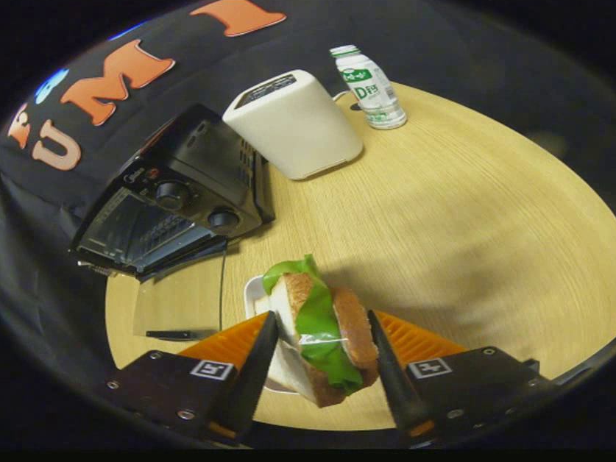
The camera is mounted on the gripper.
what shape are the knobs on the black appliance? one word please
round

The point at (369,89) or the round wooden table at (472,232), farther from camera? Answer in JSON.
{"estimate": "point at (369,89)"}

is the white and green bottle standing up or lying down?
standing up

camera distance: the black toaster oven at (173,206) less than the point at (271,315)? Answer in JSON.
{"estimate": false}

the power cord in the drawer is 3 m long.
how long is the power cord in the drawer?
the power cord in the drawer is 3 m long.

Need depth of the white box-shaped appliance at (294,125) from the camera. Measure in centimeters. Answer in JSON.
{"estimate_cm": 23.6}

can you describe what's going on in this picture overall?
a gripper with two orange and black fingers is holding or reaching around a sandwich with green lettuce over a pale wooden table. a couple of kitchen appliances and a white and green bottle sit further back. dark fabric hangs behind it all, with orange letters on it.

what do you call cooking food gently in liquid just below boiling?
simmering

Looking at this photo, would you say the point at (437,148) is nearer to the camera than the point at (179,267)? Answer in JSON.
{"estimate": true}

